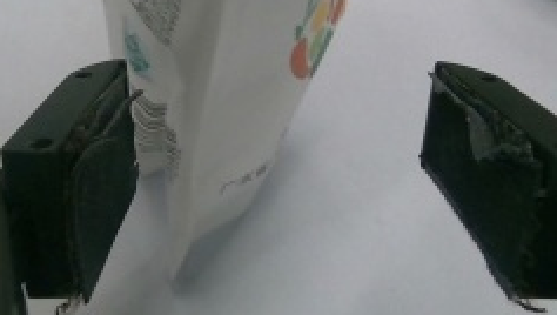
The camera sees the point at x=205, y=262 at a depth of 14.6 centimetres.
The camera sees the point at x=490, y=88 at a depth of 9.5 centimetres.
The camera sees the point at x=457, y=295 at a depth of 16.1 centimetres.
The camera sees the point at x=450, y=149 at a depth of 10.1 centimetres.
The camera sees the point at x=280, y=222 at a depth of 16.0 centimetres.
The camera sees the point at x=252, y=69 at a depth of 10.2 centimetres.
